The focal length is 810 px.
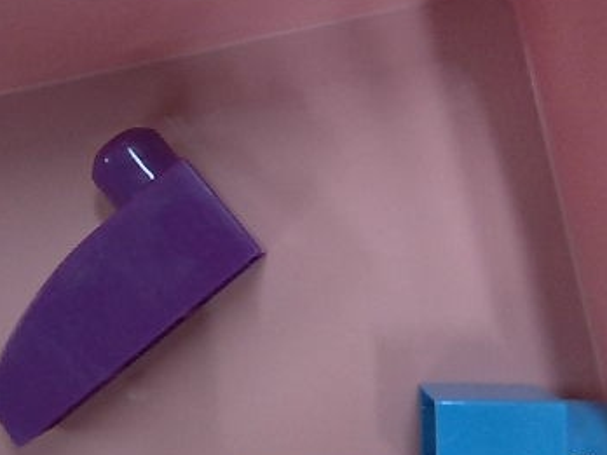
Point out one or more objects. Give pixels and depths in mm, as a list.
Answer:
- purple wedge (115, 300): 245 mm
- blue one-stud cube (494, 450): 241 mm

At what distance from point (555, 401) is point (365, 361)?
2.42 inches

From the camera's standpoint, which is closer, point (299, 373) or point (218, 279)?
point (218, 279)

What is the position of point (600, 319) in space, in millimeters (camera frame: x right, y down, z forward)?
(96, 30, 268)

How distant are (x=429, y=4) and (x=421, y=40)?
0.01 m

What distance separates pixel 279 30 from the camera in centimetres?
27.7

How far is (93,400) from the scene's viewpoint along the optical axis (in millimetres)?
275

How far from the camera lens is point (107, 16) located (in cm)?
23.5

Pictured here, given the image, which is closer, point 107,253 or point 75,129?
point 107,253

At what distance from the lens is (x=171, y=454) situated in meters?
0.27

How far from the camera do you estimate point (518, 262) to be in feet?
0.90

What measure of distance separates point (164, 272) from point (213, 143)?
0.180 feet

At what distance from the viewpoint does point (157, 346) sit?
0.28 m

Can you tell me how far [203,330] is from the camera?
275mm

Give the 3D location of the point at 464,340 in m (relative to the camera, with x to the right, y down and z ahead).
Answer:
(0.053, 0.038, 0.274)

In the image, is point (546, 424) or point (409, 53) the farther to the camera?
point (409, 53)

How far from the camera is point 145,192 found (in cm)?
24.5

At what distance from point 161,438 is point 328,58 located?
0.14m
